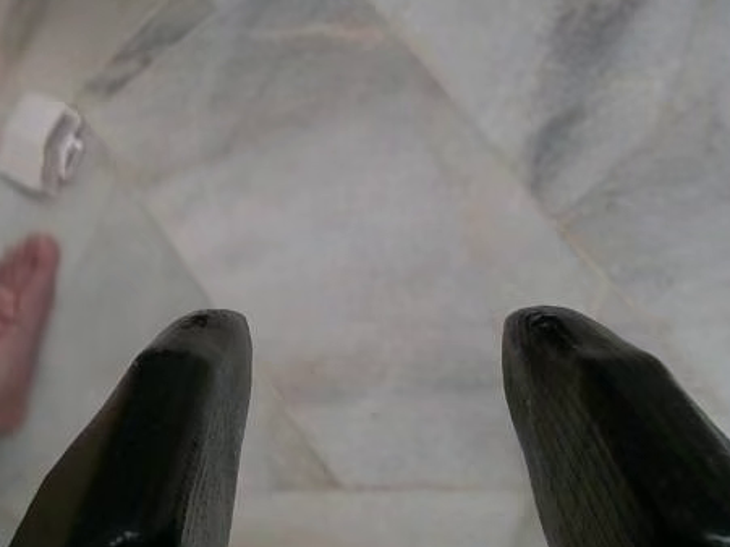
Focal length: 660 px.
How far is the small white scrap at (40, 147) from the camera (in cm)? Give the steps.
Actual size ≈ 10.8 cm
Opposite edges: (27, 189), (57, 100)
Apparent size = √((57 − 27)² + (189 − 100)²) = 94 px
Distance = focal length × actual size ÷ apparent size = 660 × 10.8 ÷ 94 = 75.8 cm
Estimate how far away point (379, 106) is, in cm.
65.3
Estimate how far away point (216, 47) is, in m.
0.70
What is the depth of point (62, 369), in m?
0.76
